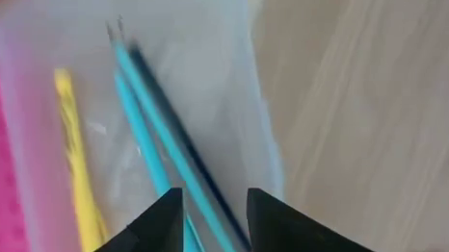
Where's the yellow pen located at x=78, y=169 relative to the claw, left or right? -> I'm going with left.
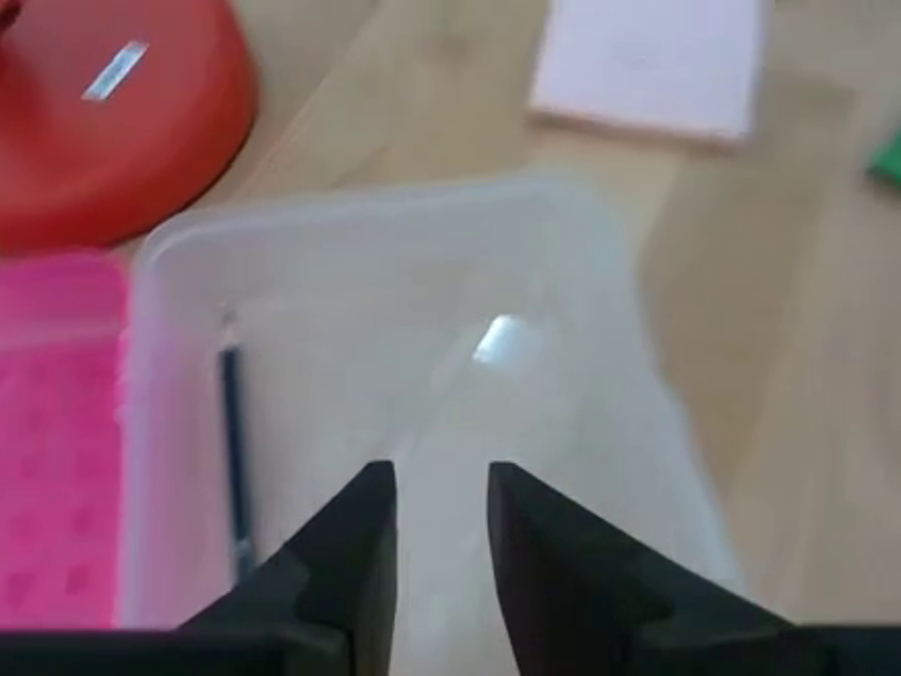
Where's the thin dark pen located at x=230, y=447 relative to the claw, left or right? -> I'm going with left.
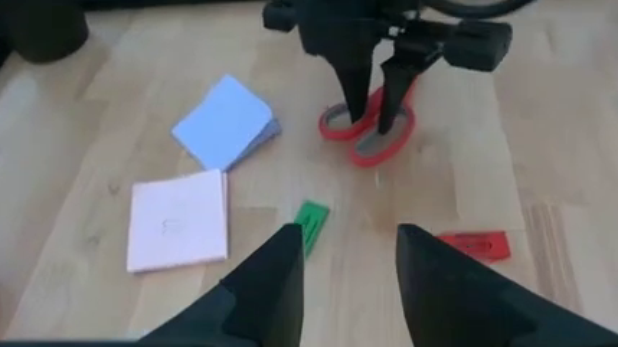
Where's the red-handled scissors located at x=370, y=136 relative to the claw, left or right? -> I'm going with right.
